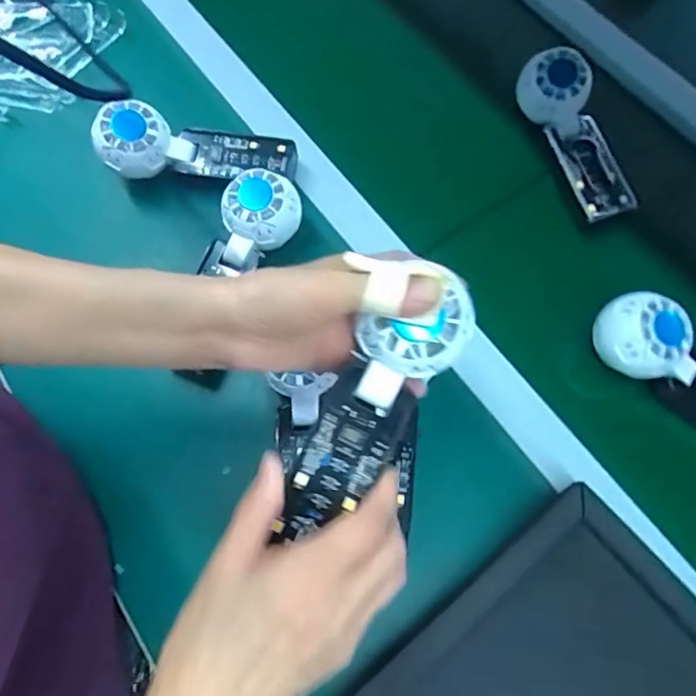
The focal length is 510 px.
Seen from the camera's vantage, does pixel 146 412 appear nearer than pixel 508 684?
No

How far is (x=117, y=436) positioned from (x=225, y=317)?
0.671ft

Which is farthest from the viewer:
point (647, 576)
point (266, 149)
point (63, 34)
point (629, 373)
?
point (63, 34)

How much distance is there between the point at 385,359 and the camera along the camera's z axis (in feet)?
0.882

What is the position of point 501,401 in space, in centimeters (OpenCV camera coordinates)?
(11.8, 4.1, 39.5)

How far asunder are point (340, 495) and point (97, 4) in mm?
581

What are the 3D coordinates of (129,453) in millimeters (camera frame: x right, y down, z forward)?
(-170, 83, 399)

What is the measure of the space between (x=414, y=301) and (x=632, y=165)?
442 millimetres

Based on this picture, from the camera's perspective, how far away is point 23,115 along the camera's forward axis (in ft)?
1.659

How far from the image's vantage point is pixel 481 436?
15.63 inches

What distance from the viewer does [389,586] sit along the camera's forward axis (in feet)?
0.788

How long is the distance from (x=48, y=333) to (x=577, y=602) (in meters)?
0.363

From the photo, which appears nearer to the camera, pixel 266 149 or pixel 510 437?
pixel 510 437

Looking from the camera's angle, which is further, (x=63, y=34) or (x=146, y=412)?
(x=63, y=34)

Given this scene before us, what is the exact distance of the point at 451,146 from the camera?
0.710m

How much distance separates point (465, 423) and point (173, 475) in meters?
0.234

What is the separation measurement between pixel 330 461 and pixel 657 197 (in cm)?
51.6

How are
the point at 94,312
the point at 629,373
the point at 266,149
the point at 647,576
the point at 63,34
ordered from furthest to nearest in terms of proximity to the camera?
the point at 63,34 → the point at 266,149 → the point at 629,373 → the point at 647,576 → the point at 94,312

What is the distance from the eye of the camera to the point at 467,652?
34.0 cm

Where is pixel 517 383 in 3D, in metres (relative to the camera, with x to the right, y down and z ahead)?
(0.133, 0.028, 0.400)

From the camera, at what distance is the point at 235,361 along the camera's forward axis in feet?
0.888

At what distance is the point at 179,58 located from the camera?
0.529 metres

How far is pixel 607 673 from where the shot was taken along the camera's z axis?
0.330 meters
